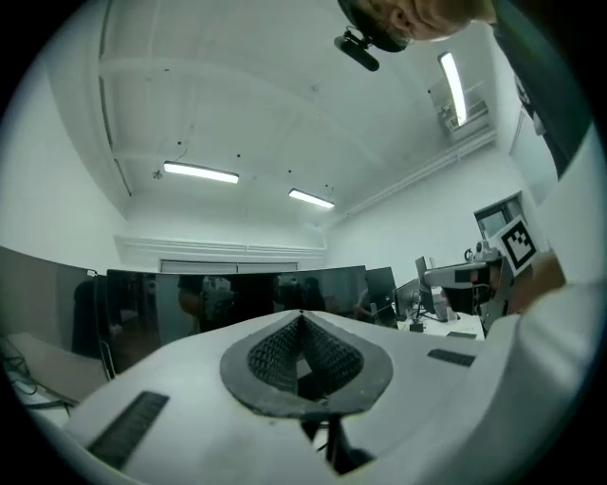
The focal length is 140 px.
Query: point <228, 199> further from lens than point <386, 285>
Result: yes
Query: From this vantage point, how far off is point <419, 208>?
Result: 2.62 meters
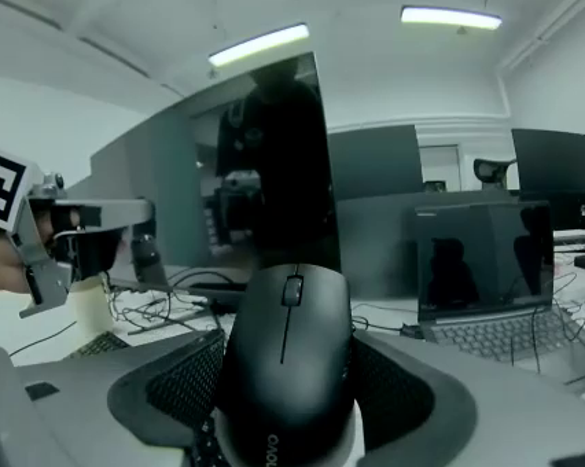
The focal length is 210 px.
Query: point <360, 221> further from lens than point <264, 35>
Result: no
Query: From this vantage point, how far off is point <352, 150>?
Result: 0.62 meters
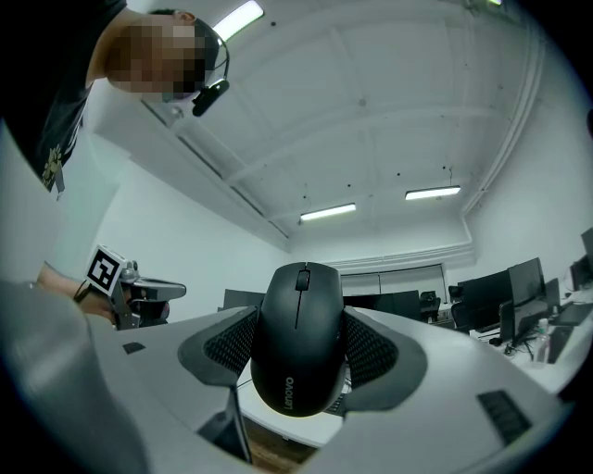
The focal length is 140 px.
Query: point <344, 131> further from lens than point <218, 299>
Result: no
Query: From this vantage point, how far off is point <212, 252>?
Result: 2.36 meters
